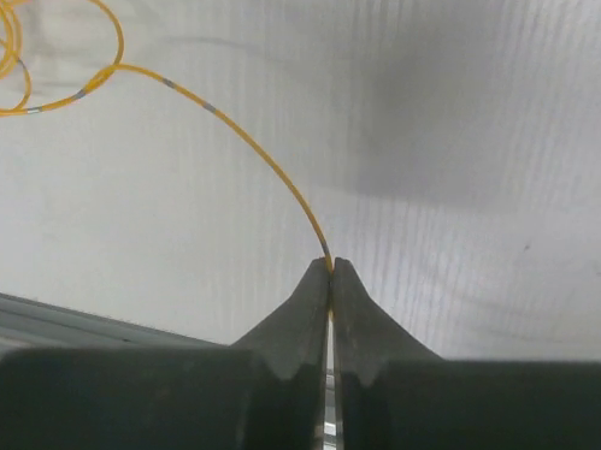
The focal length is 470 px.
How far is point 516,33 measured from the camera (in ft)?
0.465

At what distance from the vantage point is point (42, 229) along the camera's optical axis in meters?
0.235

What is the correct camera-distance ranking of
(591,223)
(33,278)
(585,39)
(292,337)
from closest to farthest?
1. (292,337)
2. (585,39)
3. (591,223)
4. (33,278)

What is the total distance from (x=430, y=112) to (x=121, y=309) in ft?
0.606

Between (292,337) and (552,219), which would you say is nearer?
(292,337)

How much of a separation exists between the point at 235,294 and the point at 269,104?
0.094 m

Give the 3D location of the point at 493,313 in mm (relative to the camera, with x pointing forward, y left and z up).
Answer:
(195, -82, -37)

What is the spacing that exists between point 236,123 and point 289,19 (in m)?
0.043

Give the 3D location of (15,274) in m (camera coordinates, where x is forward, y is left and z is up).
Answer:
(0.258, 0.151, -0.026)

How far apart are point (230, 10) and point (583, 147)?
13.0cm

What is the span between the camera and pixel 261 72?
0.168 metres

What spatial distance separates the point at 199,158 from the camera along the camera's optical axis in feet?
0.628

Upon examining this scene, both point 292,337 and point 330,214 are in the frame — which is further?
point 330,214

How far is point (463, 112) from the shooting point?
15.7 centimetres

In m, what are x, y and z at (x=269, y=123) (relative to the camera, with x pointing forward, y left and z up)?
(0.176, 0.011, 0.039)

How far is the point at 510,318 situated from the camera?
19.4cm

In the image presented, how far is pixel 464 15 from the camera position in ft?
0.469

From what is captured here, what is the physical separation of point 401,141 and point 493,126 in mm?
32

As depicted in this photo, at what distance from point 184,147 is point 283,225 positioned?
5.1 centimetres

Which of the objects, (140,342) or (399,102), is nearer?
(399,102)

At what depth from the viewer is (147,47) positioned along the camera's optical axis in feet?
0.570

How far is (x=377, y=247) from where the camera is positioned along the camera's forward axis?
0.192m

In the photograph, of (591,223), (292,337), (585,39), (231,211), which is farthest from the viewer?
(231,211)
